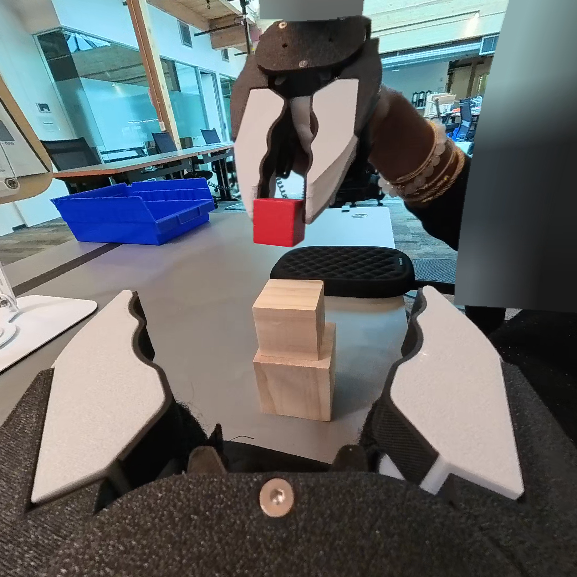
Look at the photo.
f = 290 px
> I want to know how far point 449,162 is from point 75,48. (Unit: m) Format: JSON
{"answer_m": 6.34}
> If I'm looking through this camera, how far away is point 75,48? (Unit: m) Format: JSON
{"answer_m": 4.36}
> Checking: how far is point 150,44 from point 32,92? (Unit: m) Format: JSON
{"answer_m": 2.04}
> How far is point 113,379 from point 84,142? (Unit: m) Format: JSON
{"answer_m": 3.59}
